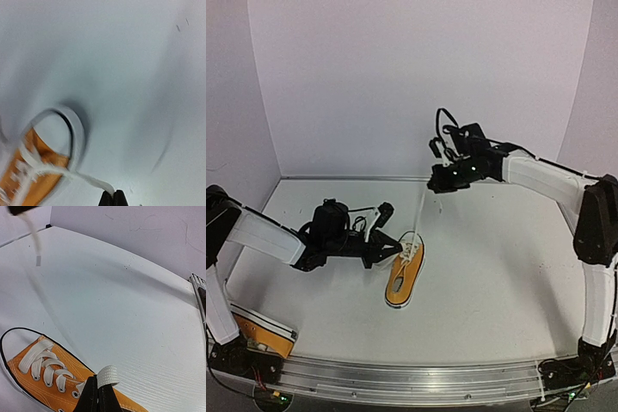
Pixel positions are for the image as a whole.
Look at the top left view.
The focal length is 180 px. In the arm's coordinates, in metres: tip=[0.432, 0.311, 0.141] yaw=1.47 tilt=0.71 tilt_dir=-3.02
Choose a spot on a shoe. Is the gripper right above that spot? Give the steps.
Shoe: pixel (14, 186)
Going straight down, the gripper lands at: (135, 168)
Gap right in the image ≈ -0.162 m
Gap up in the image ≈ -0.032 m
Image right, in the arm's axes = (cos(yaw), sin(yaw)) = (cos(1.47), sin(1.47)) = (0.101, 0.995)
Image up, in the arm's axes = (-sin(yaw), cos(yaw)) = (-0.995, 0.101)
Move = gap right × image right + gap up × image up = -0.162 × (0.101, 0.995) + (-0.032) × (-0.995, 0.101) = (0.015, -0.164) m
New position = tip + move = (0.432, 0.311) + (0.015, -0.164) = (0.447, 0.147) m
Length of the move = √(0.015² + (-0.164)²) = 0.165 m
Lined up (within 0.02 m)? 0.165 ≥ 0.02, so no
